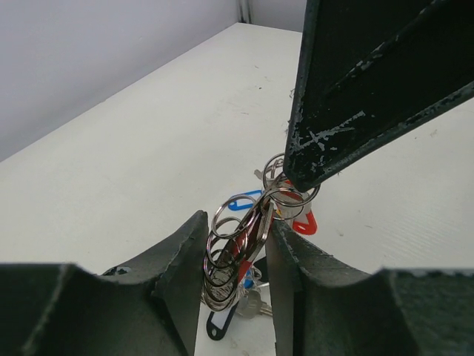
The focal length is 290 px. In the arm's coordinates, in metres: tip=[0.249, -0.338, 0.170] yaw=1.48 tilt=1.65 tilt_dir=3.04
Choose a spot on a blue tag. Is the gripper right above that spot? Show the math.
Blue tag: at (234, 207)
Going straight down, the gripper lands at: (240, 227)
Gap right in the image ≈ -0.028 m
Gap up in the image ≈ 0.126 m
Image right, in the arm's axes = (cos(yaw), sin(yaw)) = (cos(1.48), sin(1.48)) = (0.091, 0.996)
Image up, in the arm's axes = (-sin(yaw), cos(yaw)) = (-0.996, 0.091)
Move = gap right * image right + gap up * image up = -0.028 * (0.091, 0.996) + 0.126 * (-0.996, 0.091) = (-0.128, -0.016) m
Target = tip + move = (0.249, -0.338) + (-0.128, -0.016) = (0.121, -0.354) m
Distance to move = sqrt((-0.128)^2 + (-0.016)^2) = 0.129 m
Lined up (within 0.02 m)? 0.129 >= 0.02, so no
